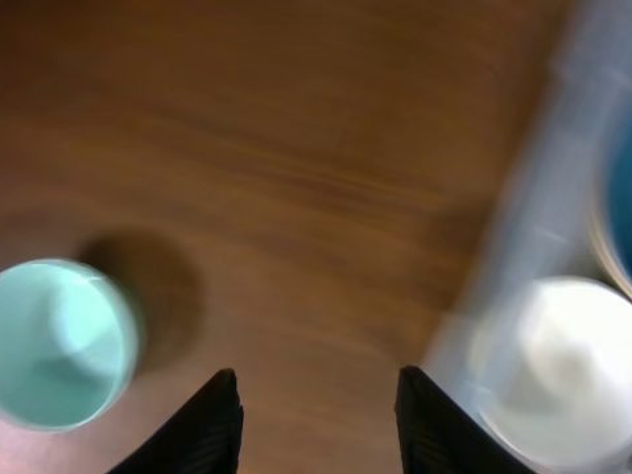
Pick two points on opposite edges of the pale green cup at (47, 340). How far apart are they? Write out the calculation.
Physical span: about 12.2 cm
Edges: (19, 265), (80, 425)
Apparent span = sqrt((80 - 19)^2 + (425 - 265)^2) = 171 px
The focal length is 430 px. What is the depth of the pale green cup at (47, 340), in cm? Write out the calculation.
Depth = focal length * physical span / apparent span = 430 * 12.2 / 171 = 30.7 cm
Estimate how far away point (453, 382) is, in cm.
33.8
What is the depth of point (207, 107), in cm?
34.0
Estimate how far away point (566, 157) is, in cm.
33.4
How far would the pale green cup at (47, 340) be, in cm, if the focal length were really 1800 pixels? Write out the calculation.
Depth = focal length * physical span / apparent span = 1800 * 12.2 / 171 = 128.4 cm
